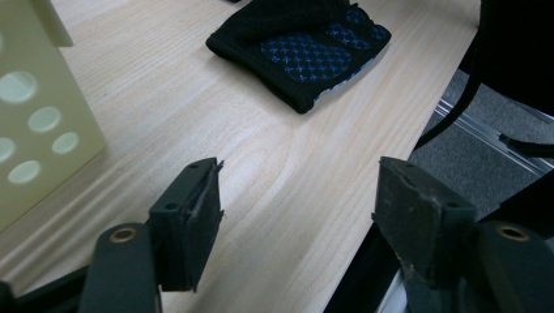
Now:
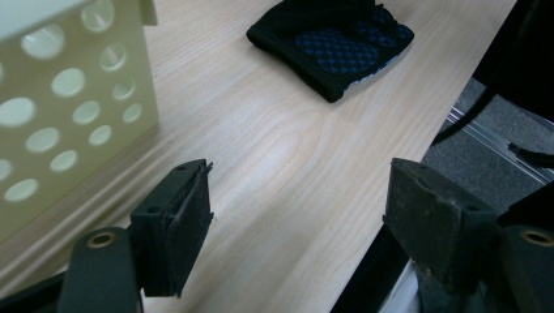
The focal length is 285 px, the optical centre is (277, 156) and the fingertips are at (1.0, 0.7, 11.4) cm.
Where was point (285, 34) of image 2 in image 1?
[249, 41]
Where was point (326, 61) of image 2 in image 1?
[294, 69]
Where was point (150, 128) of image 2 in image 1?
[97, 155]
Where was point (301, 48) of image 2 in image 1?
[266, 56]
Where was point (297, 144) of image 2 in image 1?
[263, 162]
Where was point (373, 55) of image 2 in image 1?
[345, 60]
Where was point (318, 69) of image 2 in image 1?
[285, 79]
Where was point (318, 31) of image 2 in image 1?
[285, 37]
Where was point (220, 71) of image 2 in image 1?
[178, 85]
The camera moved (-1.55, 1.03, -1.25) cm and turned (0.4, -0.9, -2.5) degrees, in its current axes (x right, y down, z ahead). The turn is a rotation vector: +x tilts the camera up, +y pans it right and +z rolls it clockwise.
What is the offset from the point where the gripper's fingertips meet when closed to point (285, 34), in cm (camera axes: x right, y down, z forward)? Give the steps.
Same point in image 1: (249, 41)
Lens distortion: small
With the camera's turn undone = (249, 41) rotated by (-0.4, 0.9, 2.5) degrees = (259, 42)
Disparity in x = 259 - 285 = -26 px
Pixels from centre = 259 - 277 = -18 px
Depth = (focal length · move right - pixels from centre · move ahead) / disparity = (285 · (-1.55) - (-18) · (-1.25)) / (-26) = (-441.75 - 22.5) / (-26) = -464.25 / (-26) = 17.9 cm
Right of the camera = (x - centre x) · depth / focal length = (285 - 277) · 17.9 / 285 = 0.5 cm
Down from the camera = (y - centre y) · depth / focal length = (34 - 156) · 17.9 / 285 = -7.7 cm
Offset = (right, down, depth) - fingertips = (0.5, -7.7, 17.9) - (1.0, 0.7, 11.4) = (-0.5, -8.4, 6.5) cm
Between the fingers? no
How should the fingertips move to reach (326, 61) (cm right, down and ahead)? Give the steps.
Same point in image 1: (294, 69)
Lens distortion: small
With the camera's turn undone = (294, 69) rotated by (-0.4, 0.9, 2.5) degrees = (302, 72)
Disparity in x = 302 - 326 = -24 px
Pixels from centre = 302 - 277 = 25 px
Depth = (focal length · move right - pixels from centre · move ahead) / disparity = (285 · (-1.55) - 25 · (-1.25)) / (-24) = (-441.75 - (-31.25)) / (-24) = -410.5 / (-24) = 17.1 cm
Right of the camera = (x - centre x) · depth / focal length = (326 - 277) · 17.1 / 285 = 2.9 cm
Down from the camera = (y - centre y) · depth / focal length = (61 - 156) · 17.1 / 285 = -5.7 cm
Offset = (right, down, depth) - fingertips = (2.9, -5.7, 17.1) - (1.0, 0.7, 11.4) = (1.9, -6.4, 5.7) cm
Between the fingers? no
